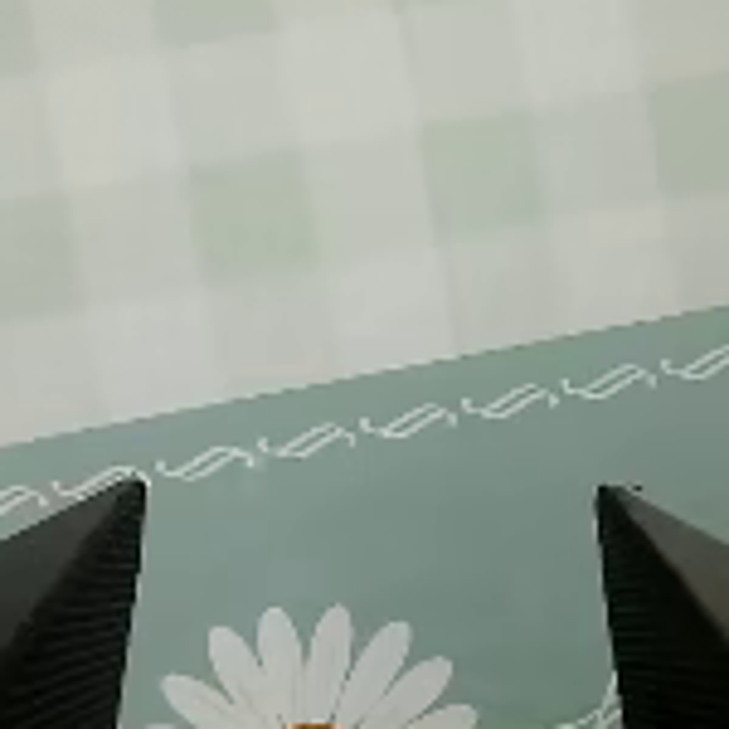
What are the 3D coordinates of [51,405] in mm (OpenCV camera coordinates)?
(-104, 14, 390)

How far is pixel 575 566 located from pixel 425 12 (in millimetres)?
195

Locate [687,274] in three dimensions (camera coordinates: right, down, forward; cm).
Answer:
(11.1, -3.1, 39.8)

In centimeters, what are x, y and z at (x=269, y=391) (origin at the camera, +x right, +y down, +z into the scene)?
(-3.2, 0.9, 39.4)

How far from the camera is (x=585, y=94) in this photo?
0.392 meters

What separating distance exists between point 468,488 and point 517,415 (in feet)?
0.098

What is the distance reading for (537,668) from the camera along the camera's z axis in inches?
15.84

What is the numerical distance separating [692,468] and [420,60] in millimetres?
168

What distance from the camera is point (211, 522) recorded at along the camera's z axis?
39.4 centimetres

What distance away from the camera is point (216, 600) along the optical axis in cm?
39.5

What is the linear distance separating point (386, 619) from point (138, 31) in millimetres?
213

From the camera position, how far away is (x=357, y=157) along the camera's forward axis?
0.390 meters

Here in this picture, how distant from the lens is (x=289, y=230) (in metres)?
0.391

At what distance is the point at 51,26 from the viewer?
1.252ft

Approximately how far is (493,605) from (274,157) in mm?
169

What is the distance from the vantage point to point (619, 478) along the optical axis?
401 millimetres

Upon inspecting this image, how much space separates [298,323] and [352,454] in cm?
4.8

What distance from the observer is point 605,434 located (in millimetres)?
400
